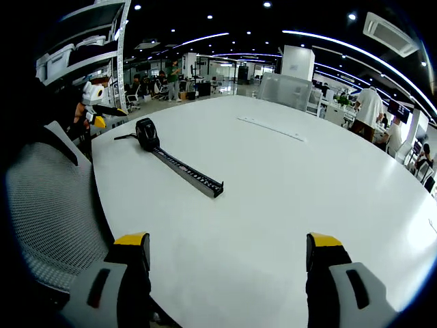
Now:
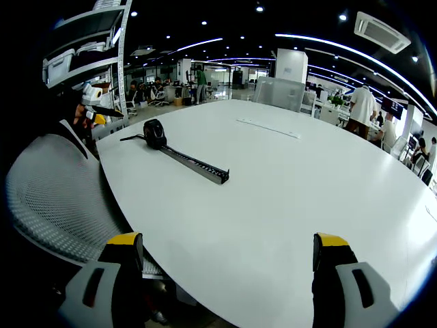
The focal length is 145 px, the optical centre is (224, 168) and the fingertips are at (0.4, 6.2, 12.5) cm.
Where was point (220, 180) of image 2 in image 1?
[213, 193]
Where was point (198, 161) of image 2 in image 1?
[190, 168]
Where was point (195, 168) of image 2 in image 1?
[187, 177]
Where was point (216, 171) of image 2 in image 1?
[209, 182]
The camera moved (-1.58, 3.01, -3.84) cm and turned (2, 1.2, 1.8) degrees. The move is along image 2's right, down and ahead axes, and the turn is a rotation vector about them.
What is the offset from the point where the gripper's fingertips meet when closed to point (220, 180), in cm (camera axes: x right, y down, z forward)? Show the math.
Same point in image 1: (213, 193)
Lens distortion: small
Corrected for the turn = (213, 193) rotated by (-2, -1.2, -1.8) degrees = (211, 199)
Shift in y = 199 - 180 = 19 px
Pixels from centre = 199 - 168 = 31 px
Depth = (focal length * move down - pixels from centre * move ahead) / shift = (145 * 3.01 - 31 * (-3.84)) / 19 = (436.45 - (-119.04)) / 19 = 555.49 / 19 = 29.2 cm
Right of the camera = (x - centre x) * depth / focal length = (220 - 224) * 29.2 / 145 = -0.8 cm
Down from the camera = (y - centre y) * depth / focal length = (180 - 168) * 29.2 / 145 = 2.4 cm
From the fingertips = (right, down, depth) - fingertips = (-0.8, 2.4, 29.2) - (0.4, 6.2, 12.5) = (-1.2, -3.8, 16.7) cm
Between the fingers? no
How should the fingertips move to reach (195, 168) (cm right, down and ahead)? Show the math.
Same point in image 1: (187, 177)
Lens distortion: small
Corrected for the turn = (187, 177) rotated by (-2, -1.2, -1.8) degrees = (184, 183)
Shift in y = 183 - 168 = 15 px
Pixels from centre = 183 - 168 = 15 px
Depth = (focal length * move down - pixels from centre * move ahead) / shift = (145 * 3.01 - 15 * (-3.84)) / 15 = (436.45 - (-57.6)) / 15 = 494.05 / 15 = 32.9 cm
Right of the camera = (x - centre x) * depth / focal length = (195 - 224) * 32.9 / 145 = -6.6 cm
Down from the camera = (y - centre y) * depth / focal length = (168 - 168) * 32.9 / 145 = 0.0 cm
From the fingertips = (right, down, depth) - fingertips = (-6.6, 0.0, 32.9) - (0.4, 6.2, 12.5) = (-7.0, -6.2, 20.4) cm
Between the fingers? no
